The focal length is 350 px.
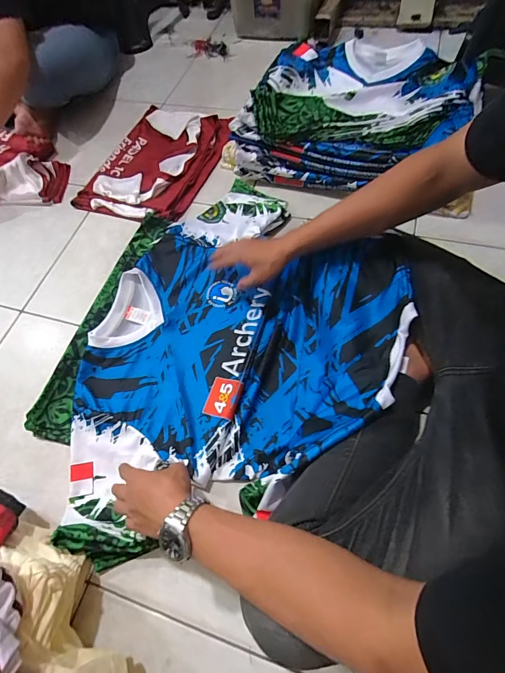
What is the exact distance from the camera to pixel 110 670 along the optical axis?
412 millimetres

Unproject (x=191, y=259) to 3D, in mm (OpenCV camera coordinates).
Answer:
(-133, -166, 752)

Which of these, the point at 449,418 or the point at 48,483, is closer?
the point at 449,418

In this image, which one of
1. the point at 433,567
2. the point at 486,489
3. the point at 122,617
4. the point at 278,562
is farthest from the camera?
the point at 122,617

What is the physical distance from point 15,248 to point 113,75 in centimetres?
68.3

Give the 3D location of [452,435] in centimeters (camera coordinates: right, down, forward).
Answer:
(25.1, 12.4, 43.6)

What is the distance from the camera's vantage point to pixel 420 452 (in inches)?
17.07

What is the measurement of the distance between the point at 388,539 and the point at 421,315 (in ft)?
1.002

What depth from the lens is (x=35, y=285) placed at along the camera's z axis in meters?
0.792

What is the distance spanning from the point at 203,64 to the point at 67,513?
124.1 centimetres

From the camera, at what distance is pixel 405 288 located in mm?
526

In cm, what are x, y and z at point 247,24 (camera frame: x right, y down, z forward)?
(-1.5, -94.0, 104.6)

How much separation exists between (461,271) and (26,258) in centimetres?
92.5

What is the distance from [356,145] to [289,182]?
0.167m

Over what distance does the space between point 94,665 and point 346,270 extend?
628 millimetres

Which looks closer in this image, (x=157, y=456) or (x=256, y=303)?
(x=157, y=456)

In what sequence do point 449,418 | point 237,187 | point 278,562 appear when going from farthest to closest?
point 237,187, point 449,418, point 278,562

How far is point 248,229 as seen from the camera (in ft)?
2.548

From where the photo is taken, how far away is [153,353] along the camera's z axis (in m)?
0.677

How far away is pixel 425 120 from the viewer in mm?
673

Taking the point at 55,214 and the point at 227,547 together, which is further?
the point at 55,214

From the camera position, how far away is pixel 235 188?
2.772 feet

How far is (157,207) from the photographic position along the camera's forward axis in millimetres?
838
